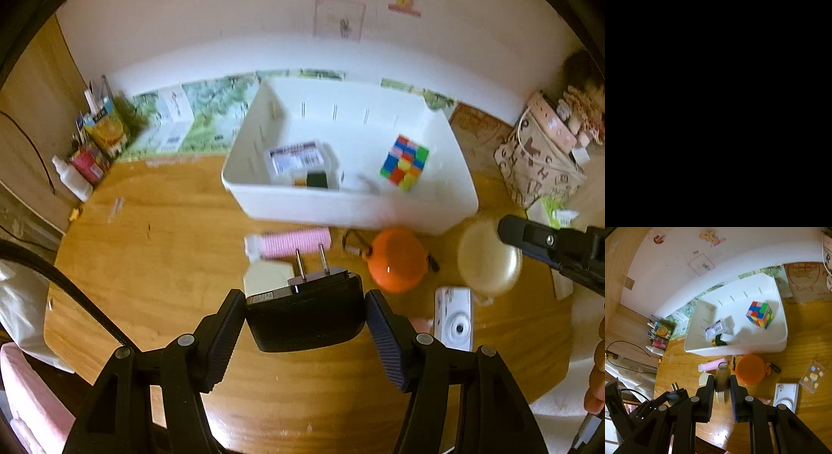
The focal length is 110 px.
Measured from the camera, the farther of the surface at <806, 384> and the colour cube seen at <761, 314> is the colour cube seen at <761, 314>.
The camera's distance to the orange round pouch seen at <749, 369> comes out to 232 mm.
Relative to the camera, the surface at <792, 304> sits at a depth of 261 mm.
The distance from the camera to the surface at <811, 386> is 143 mm.
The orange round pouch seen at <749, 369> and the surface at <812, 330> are 200 mm apart.
